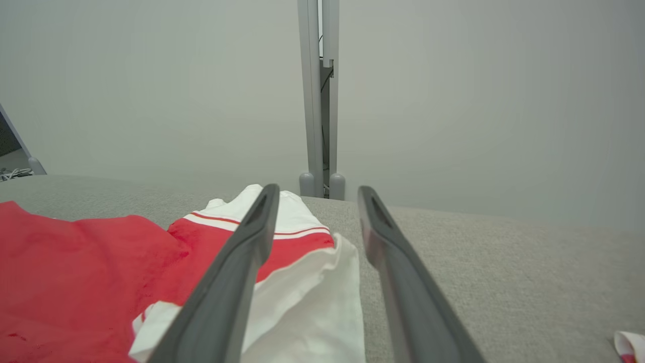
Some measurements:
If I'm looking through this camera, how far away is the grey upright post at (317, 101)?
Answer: It's about 53.6 centimeters away.
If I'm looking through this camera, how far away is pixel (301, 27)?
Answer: It's about 46.9 centimeters away.
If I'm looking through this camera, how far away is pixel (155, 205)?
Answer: It's about 35.3 centimeters away.
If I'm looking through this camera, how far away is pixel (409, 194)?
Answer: It's about 60.2 centimeters away.
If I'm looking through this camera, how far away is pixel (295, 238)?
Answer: It's about 25.5 centimeters away.
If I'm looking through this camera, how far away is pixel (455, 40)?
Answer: It's about 43.3 centimeters away.
